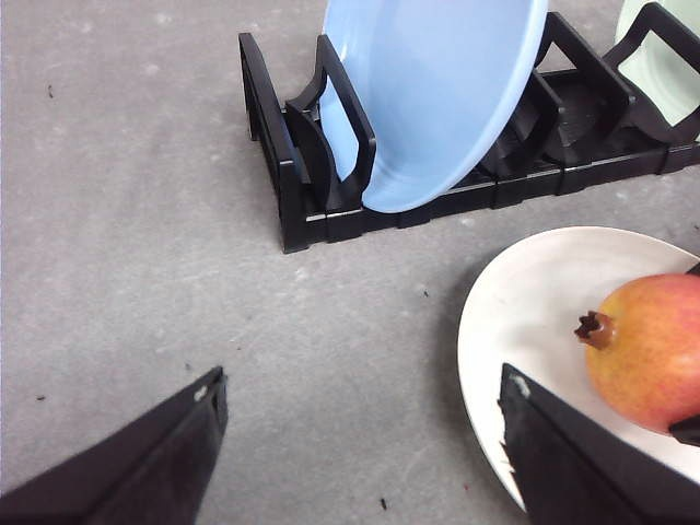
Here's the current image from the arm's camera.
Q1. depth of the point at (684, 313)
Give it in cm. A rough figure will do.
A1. 22cm from the camera.

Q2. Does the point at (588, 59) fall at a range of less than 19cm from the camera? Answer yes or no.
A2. No.

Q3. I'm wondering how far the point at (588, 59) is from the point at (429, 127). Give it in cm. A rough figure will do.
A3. They're about 13cm apart.

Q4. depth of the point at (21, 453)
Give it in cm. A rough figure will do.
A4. That's 24cm.

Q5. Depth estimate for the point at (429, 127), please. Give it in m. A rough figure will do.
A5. It's roughly 0.31m from the lens.

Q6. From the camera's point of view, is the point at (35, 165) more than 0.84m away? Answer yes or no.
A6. No.

